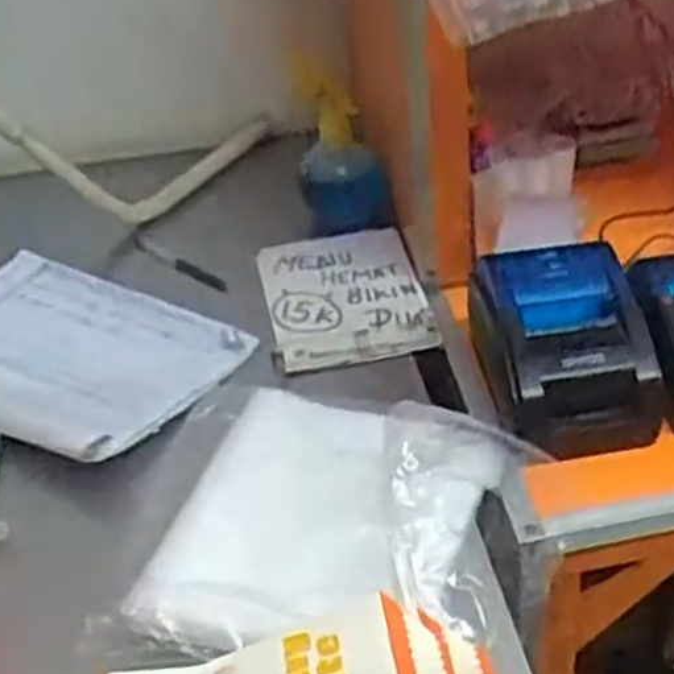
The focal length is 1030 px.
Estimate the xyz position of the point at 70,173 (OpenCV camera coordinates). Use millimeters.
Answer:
(-257, -156, 1106)

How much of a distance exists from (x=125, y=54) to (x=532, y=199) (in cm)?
44.0

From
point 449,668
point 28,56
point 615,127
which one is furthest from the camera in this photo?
point 615,127

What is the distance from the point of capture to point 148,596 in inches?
27.39

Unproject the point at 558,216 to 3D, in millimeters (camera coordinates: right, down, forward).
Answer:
(247, -133, 1149)

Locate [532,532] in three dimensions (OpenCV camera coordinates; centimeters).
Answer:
(14.6, 14.6, 75.2)

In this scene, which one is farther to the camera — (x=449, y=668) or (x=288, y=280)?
(x=288, y=280)

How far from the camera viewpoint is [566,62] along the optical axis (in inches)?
45.23

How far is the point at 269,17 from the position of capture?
0.868 metres

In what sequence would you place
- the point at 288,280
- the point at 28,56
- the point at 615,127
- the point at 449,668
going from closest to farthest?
the point at 449,668
the point at 28,56
the point at 288,280
the point at 615,127

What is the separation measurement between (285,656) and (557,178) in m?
0.740

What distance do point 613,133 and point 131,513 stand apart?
2.213ft

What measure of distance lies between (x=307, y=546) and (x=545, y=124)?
59.3 centimetres

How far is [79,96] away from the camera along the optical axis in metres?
0.990

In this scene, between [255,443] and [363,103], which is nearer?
[255,443]

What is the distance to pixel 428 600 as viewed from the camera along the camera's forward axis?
677 millimetres

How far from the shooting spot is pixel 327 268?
1.055 m

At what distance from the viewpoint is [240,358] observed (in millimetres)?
944

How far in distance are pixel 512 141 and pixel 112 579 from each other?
0.586m

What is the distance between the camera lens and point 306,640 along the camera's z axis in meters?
0.530

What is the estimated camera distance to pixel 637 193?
1241 mm

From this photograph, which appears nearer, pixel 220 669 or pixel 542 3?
pixel 220 669

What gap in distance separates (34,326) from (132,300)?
8.8 centimetres
